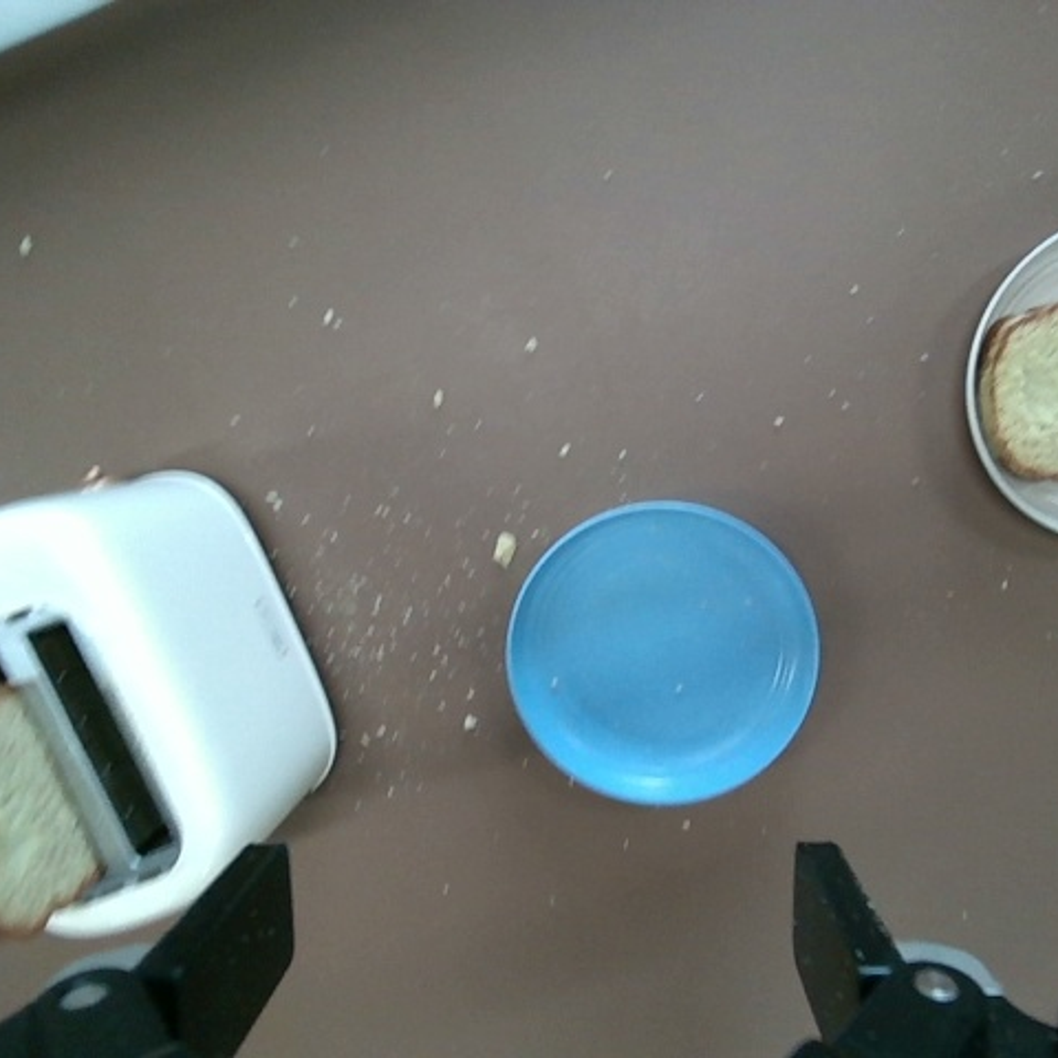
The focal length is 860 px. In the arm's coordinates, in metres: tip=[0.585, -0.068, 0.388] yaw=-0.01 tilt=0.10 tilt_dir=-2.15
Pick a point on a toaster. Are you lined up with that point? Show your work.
Toaster: at (124, 605)
Where the gripper would land: (618, 530)
Gap right in the picture ~ -0.236 m
Gap up in the picture ~ -0.010 m
Picture right, in the arm's axes = (cos(yaw), sin(yaw)) = (cos(-0.01), sin(-0.01)) = (1.000, -0.010)
Picture up, in the arm's axes = (-sin(yaw), cos(yaw)) = (0.010, 1.000)
Move = gap right * picture right + gap up * picture up = -0.236 * (1.000, -0.010) + (-0.010) * (0.010, 1.000) = (-0.236, -0.008) m
Target = tip + move = (0.585, -0.068) + (-0.236, -0.008) = (0.349, -0.076) m
Length of the move = sqrt((-0.236)**2 + (-0.008)**2) = 0.236 m
Lined up (within 0.02 m)? 0.236 >= 0.02, so no
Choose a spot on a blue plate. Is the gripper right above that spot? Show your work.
Blue plate: at (664, 629)
Where the gripper would land: (618, 530)
Gap right in the picture ~ 0.029 m
Gap up in the picture ~ -0.067 m
Picture right, in the arm's axes = (cos(yaw), sin(yaw)) = (cos(-0.01), sin(-0.01)) = (1.000, -0.010)
Picture up, in the arm's axes = (-sin(yaw), cos(yaw)) = (0.010, 1.000)
Move = gap right * picture right + gap up * picture up = 0.029 * (1.000, -0.010) + (-0.067) * (0.010, 1.000) = (0.028, -0.067) m
Target = tip + move = (0.585, -0.068) + (0.028, -0.067) = (0.613, -0.135) m
Length of the move = sqrt(0.028**2 + (-0.067)**2) = 0.073 m
Lined up (within 0.02 m)? 0.073 >= 0.02, so no
